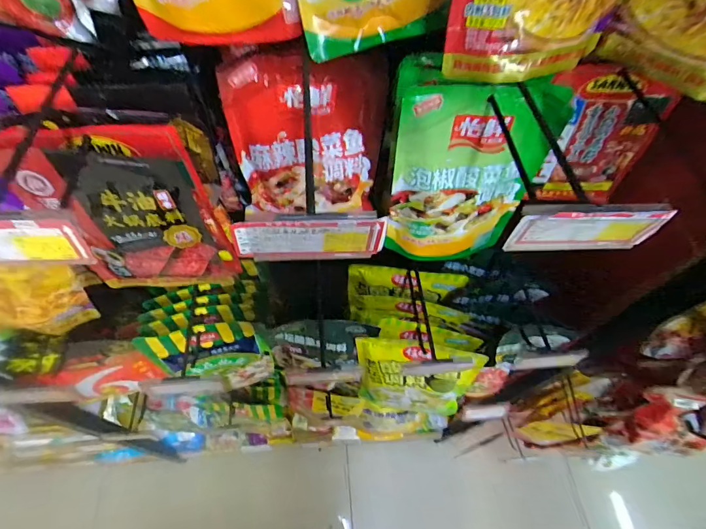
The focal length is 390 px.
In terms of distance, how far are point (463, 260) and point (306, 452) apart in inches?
35.51

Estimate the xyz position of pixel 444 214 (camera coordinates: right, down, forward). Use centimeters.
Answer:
(11.9, -6.5, 50.9)

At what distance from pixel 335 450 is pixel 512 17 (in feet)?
4.469

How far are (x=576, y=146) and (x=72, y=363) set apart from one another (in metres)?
0.772

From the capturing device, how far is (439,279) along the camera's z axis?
68.1cm

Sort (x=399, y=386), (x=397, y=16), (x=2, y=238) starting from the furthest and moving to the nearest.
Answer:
(x=399, y=386), (x=397, y=16), (x=2, y=238)

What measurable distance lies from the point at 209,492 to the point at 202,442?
0.275 meters

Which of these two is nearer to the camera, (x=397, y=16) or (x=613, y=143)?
(x=397, y=16)

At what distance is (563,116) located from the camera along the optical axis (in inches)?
15.78

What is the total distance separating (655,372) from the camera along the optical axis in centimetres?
61.1

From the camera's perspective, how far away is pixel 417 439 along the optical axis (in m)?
1.437

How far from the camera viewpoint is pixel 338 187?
51.4 centimetres

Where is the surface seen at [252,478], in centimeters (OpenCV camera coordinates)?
(-33.3, 70.6, 129.7)

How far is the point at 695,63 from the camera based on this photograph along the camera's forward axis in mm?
332

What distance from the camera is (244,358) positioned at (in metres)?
0.687

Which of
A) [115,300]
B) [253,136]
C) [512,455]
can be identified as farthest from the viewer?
[512,455]

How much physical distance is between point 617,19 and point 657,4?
0.101 feet

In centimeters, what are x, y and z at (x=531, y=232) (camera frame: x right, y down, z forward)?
(12.3, -2.2, 27.0)

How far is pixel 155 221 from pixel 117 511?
134.5cm

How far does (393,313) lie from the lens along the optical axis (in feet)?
2.051

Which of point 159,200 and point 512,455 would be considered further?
point 512,455

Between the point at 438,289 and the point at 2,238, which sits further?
the point at 438,289

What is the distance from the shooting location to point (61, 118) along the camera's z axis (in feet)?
1.126
